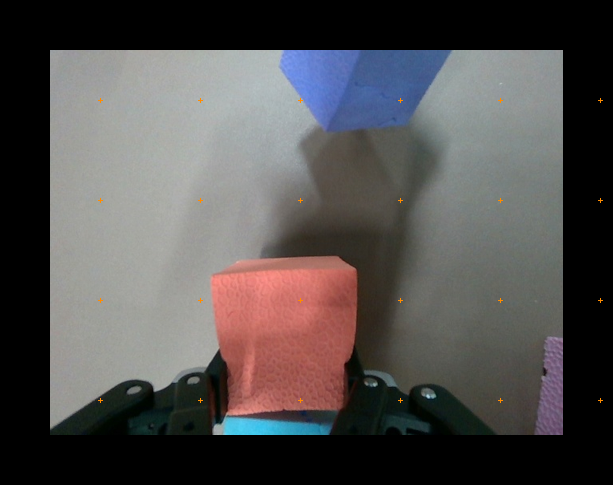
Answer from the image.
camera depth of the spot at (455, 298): 187 mm
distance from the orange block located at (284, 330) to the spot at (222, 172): 142 mm
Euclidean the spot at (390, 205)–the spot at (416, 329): 79 mm
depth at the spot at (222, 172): 224 mm
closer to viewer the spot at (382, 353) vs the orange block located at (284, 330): the orange block located at (284, 330)
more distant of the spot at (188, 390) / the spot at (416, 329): the spot at (416, 329)
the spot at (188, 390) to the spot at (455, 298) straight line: 154 mm
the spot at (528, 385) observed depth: 172 mm
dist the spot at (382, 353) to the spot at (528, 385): 81 mm
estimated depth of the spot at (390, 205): 204 mm
